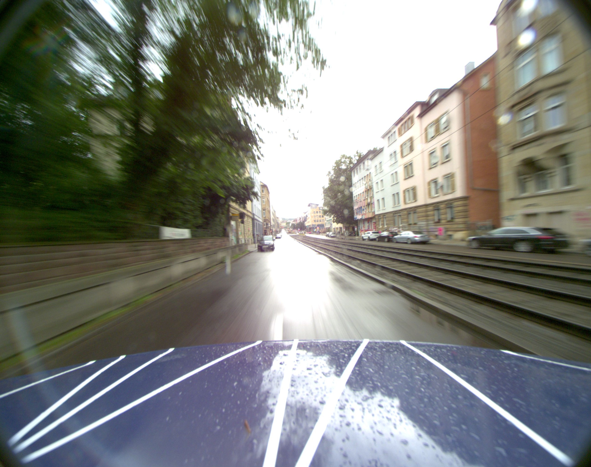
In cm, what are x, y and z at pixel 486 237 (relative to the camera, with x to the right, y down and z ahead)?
(1274, 8, 1395)

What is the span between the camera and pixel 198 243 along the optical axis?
12.7 meters

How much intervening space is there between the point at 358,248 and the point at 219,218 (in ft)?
38.8

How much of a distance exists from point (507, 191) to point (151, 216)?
24392 mm

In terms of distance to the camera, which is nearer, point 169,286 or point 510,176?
point 169,286

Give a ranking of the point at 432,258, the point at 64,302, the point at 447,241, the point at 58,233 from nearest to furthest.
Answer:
the point at 64,302
the point at 58,233
the point at 432,258
the point at 447,241

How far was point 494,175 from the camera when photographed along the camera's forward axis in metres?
20.2

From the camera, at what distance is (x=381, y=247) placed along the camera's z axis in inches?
585

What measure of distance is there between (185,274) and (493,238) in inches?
691

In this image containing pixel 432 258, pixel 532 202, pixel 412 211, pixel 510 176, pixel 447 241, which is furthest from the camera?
pixel 412 211

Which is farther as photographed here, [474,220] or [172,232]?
[474,220]

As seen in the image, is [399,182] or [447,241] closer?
[447,241]

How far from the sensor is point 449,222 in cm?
2215

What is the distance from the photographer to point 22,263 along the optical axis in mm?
4242

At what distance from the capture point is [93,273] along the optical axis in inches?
227

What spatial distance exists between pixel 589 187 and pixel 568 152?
2.57m

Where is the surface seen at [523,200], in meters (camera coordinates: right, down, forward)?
(16.47, -2.55, 15.06)

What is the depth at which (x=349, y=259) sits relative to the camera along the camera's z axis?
33.3 feet

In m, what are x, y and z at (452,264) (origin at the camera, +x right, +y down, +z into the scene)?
(5.87, 1.06, 7.83)

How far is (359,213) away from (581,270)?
45.9 metres

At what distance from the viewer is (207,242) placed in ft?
46.7

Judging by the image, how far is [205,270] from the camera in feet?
29.1

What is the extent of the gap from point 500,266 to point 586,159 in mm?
12390
